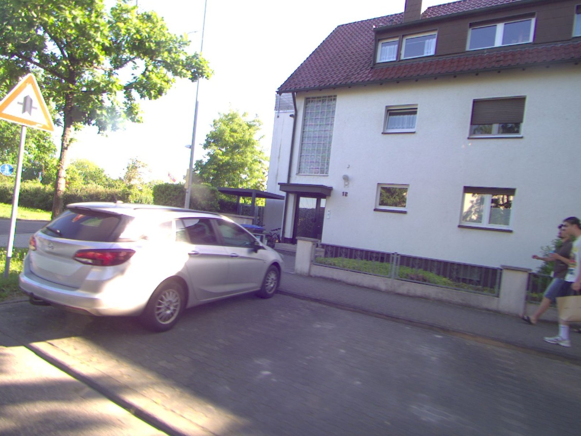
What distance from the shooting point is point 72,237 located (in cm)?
386

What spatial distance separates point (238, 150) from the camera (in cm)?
3463

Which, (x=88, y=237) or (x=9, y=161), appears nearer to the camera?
(x=88, y=237)

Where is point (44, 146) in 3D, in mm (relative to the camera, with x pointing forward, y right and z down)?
(23847, -16885, -4759)

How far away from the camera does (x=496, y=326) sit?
244 inches

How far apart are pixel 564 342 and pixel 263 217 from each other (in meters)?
14.4

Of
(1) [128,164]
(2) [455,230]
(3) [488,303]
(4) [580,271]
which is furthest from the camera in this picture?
(1) [128,164]

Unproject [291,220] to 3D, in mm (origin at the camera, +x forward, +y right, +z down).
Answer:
(15144, 39, 103)

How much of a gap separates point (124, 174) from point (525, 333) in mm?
25335

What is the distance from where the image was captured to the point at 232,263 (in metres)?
5.40

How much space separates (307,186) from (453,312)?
25.9ft

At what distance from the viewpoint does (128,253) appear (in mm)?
3832

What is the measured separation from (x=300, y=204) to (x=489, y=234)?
23.5 feet

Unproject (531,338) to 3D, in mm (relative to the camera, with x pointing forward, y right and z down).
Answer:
(5634, 3669, 1774)

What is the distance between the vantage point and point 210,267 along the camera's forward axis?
4.95 m

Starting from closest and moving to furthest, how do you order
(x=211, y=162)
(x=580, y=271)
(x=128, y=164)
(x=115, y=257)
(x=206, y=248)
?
(x=115, y=257), (x=206, y=248), (x=580, y=271), (x=128, y=164), (x=211, y=162)

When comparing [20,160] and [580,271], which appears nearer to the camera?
[580,271]

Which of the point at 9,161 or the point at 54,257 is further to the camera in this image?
the point at 9,161

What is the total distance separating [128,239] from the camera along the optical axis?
393 centimetres

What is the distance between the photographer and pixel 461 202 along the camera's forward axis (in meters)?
12.1

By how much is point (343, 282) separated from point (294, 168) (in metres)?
7.42

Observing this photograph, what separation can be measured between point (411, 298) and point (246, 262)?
4.00m

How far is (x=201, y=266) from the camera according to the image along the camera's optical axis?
475cm
